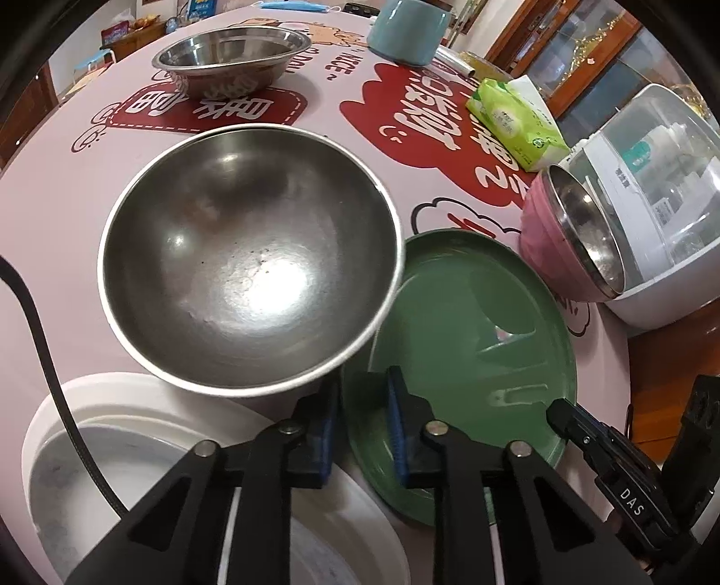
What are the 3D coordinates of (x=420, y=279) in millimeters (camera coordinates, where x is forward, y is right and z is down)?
(153, 35, -15)

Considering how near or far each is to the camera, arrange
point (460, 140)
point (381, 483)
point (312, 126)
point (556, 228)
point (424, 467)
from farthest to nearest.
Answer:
point (460, 140) → point (312, 126) → point (556, 228) → point (381, 483) → point (424, 467)

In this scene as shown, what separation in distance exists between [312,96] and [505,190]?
0.213m

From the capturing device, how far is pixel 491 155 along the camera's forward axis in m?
0.258

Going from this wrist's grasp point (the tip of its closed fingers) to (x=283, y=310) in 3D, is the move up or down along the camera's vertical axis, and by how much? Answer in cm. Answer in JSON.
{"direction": "up", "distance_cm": 3.3}

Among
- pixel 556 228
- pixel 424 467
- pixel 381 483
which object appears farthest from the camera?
pixel 556 228

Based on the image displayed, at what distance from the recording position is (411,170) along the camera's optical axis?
0.656 feet

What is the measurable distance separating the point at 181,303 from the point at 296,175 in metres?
0.070

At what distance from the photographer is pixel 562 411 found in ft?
0.454

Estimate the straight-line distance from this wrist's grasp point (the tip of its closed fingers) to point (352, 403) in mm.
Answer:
16

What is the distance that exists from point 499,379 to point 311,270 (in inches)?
4.99

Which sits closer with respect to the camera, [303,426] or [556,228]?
[303,426]

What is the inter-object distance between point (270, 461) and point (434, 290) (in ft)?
0.408

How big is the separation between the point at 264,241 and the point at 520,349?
0.541ft

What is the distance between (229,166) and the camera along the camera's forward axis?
0.099 m

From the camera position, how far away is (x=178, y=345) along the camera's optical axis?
0.258ft

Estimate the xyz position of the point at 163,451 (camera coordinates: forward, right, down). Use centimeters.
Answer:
(8.6, -8.5, 6.4)

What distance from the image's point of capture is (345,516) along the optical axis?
0.301ft

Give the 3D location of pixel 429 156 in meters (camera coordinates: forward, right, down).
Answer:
(0.216, 0.063, -0.132)

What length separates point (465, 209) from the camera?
20.3 cm

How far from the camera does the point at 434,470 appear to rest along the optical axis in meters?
0.064

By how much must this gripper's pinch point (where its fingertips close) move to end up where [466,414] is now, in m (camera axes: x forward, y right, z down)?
(0.006, 0.060, 0.025)

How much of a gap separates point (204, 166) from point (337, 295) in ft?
0.265

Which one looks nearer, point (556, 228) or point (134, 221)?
point (134, 221)

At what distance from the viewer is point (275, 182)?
0.350 feet

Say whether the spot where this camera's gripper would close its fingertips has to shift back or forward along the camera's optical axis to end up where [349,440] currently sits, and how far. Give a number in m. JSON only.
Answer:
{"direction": "back", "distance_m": 0.020}
